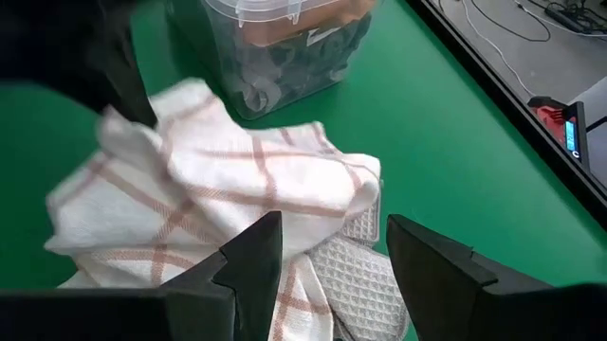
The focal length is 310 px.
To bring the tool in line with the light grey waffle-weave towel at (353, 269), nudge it right.
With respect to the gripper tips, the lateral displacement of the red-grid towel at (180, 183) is 8 cm to the left.
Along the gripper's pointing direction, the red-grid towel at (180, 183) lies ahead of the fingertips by 7 cm.
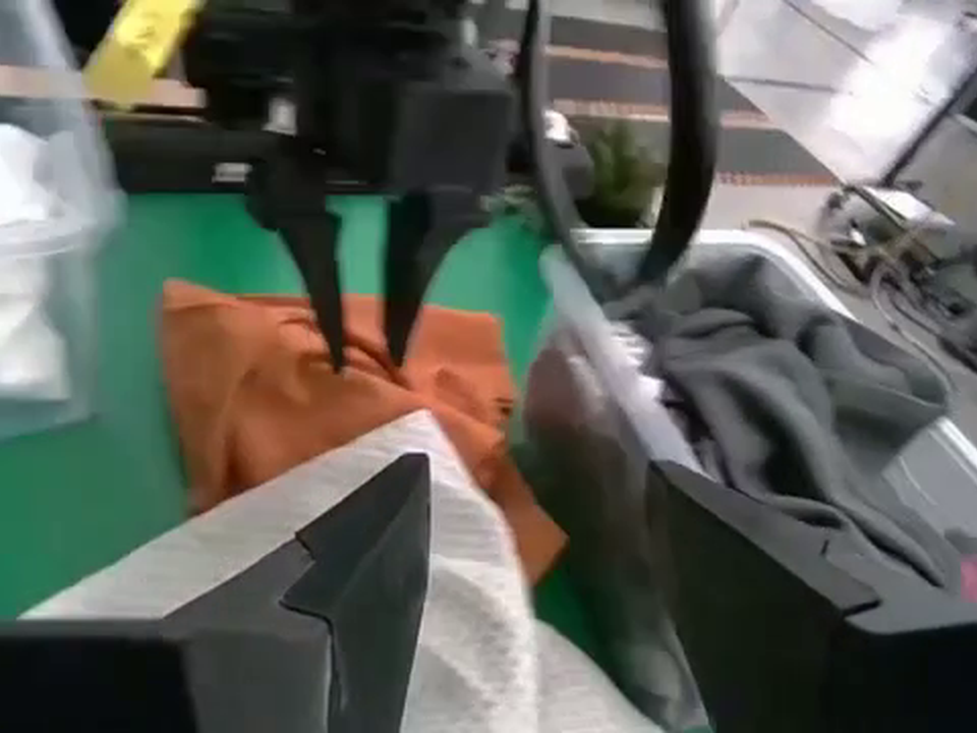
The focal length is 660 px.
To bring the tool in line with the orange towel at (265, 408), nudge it left.
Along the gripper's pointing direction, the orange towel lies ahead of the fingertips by 22 cm.
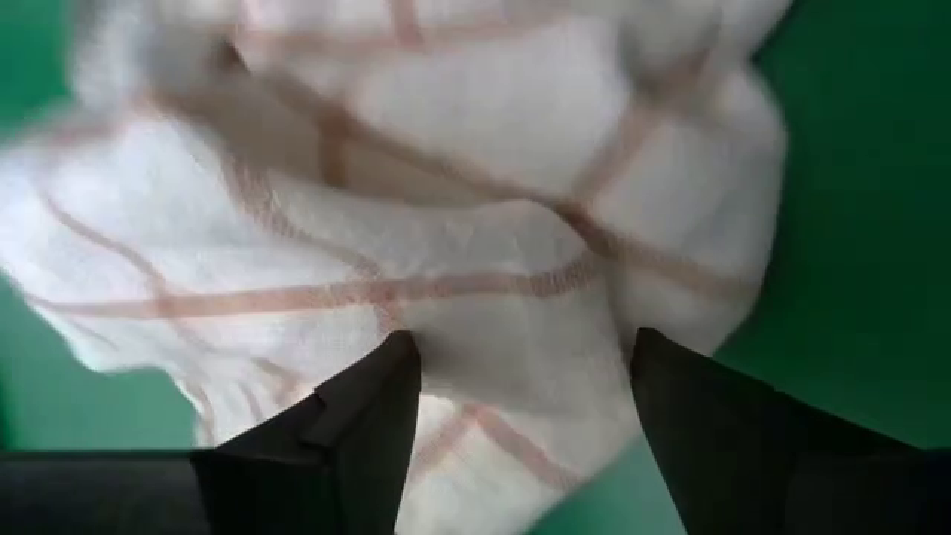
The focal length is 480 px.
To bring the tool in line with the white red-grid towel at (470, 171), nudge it left.
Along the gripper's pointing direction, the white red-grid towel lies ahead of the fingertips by 3 cm.
